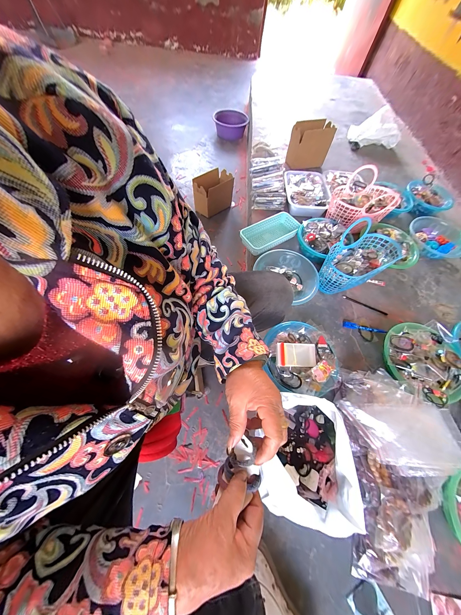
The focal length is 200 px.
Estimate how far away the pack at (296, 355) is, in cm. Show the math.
Opposite edges: (275, 355), (316, 357)
Physical size ≈ 11.8 cm
Apparent size = √((316 − 275)² + (357 − 355)²) = 41 px
Depth = focal length × physical size ÷ apparent size = 200 × 11.8 ÷ 41 = 57.6 cm
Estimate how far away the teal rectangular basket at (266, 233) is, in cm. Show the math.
Opposite edges: (244, 245), (295, 219)
Physical size ≈ 25.7 cm
Apparent size = √((295 − 244)² + (245 − 219)²) = 57 px
Depth = focal length × physical size ÷ apparent size = 200 × 25.7 ÷ 57 = 90.2 cm
